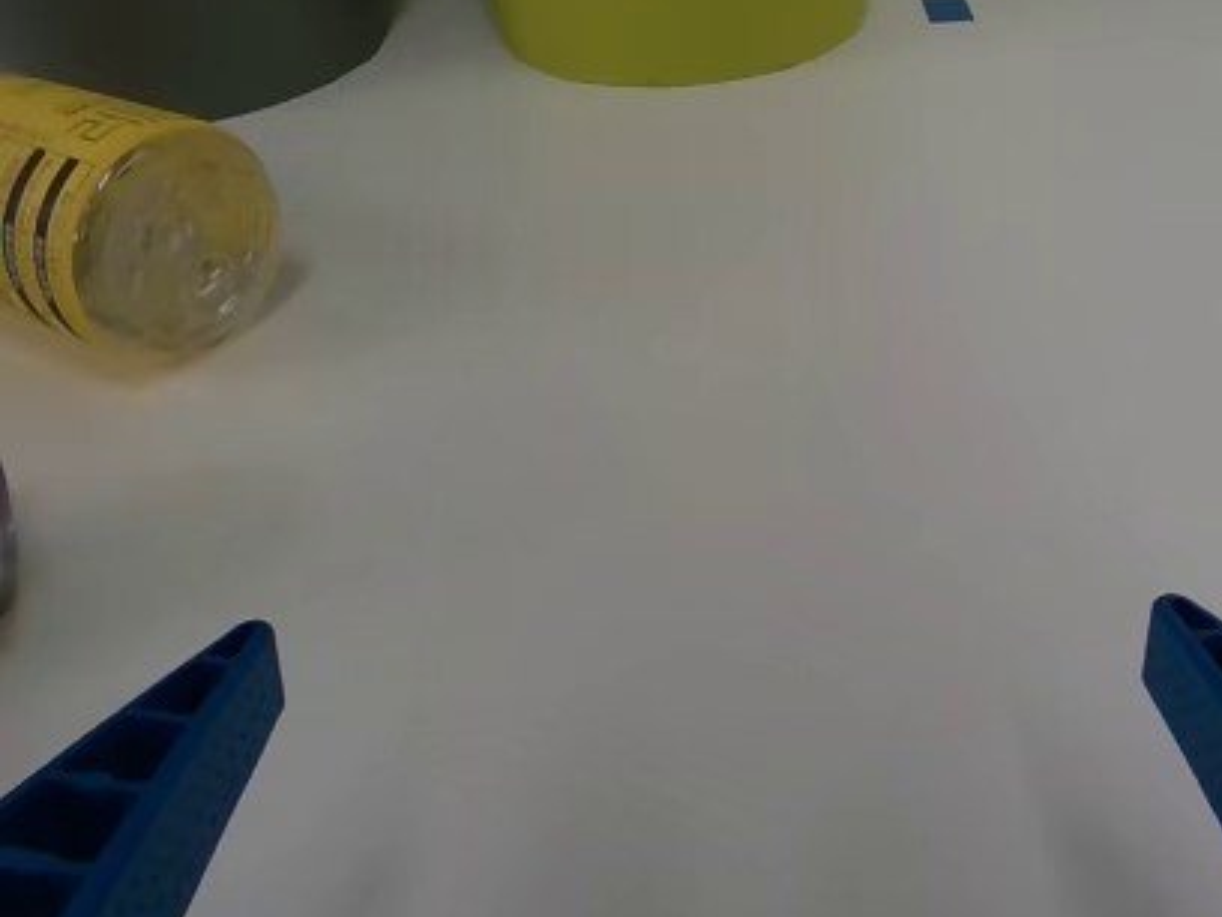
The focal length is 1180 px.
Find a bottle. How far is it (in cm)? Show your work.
Location: (91, 217)
Endpoints: (105, 342), (151, 110)
Size in the image = √((151 - 105)² + (342 - 110)²) = 237 px
Physical size ≈ 5.9 cm
Depth = focal length × physical size / size in the image = 1180 × 5.9 / 237 = 29.4 cm
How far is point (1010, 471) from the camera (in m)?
0.260
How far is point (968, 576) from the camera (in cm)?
23.5
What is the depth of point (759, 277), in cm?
33.3
